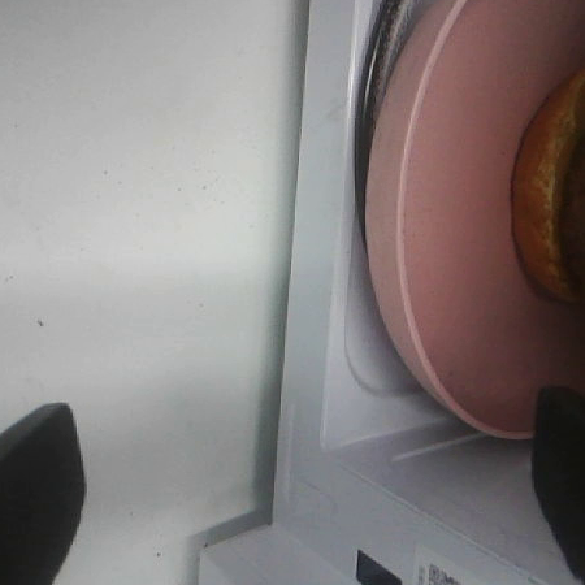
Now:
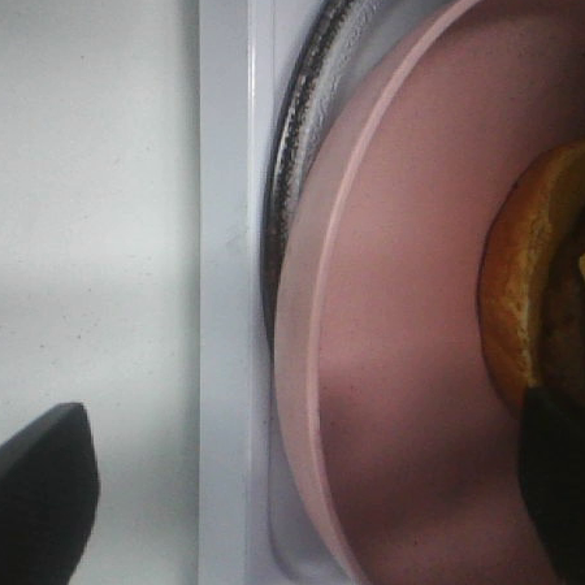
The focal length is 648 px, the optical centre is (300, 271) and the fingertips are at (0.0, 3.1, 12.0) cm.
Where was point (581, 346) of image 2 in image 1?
out of view
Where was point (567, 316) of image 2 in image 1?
[583, 189]
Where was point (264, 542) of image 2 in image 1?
[343, 351]
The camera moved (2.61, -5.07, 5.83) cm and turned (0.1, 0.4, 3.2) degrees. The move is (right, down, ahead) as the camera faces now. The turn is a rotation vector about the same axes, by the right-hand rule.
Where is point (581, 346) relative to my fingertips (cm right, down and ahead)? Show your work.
Same point in image 1: out of view, so can't triangulate
Depth by eye: about 19.2 cm
Right of the camera = (x - centre x) * depth / focal length = (581 - 300) * 19.2 / 648 = 8.3 cm
Down from the camera = (y - centre y) * depth / focal length = (346 - 271) * 19.2 / 648 = 2.2 cm
Offset = (right, down, depth) - fingertips = (8.3, 2.2, 19.2) - (0.0, 3.1, 12.0) = (8.3, -0.9, 7.2) cm
Between the fingers? no
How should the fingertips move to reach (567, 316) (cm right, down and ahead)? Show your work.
Same point in image 1: (583, 189)
Lens distortion: small
With the camera's turn undone = (583, 189) rotated by (-0.1, -0.4, -3.2) degrees = (573, 175)
Disparity in y = 175 - 316 = -141 px
Pixels from centre = 175 - 271 = -96 px
Depth = (focal length * move down - pixels from centre * move ahead) / disparity = (648 * (-5.07) - (-96) * 5.83) / (-141) = (-3285.36 - (-559.68)) / (-141) = -2725.68 / (-141) = 19.3 cm
Right of the camera = (x - centre x) * depth / focal length = (567 - 300) * 19.3 / 648 = 8.0 cm
Down from the camera = (y - centre y) * depth / focal length = (316 - 271) * 19.3 / 648 = 1.3 cm
Offset = (right, down, depth) - fingertips = (8.0, 1.3, 19.3) - (0.0, 3.1, 12.0) = (8.0, -1.8, 7.3) cm
Between the fingers? no
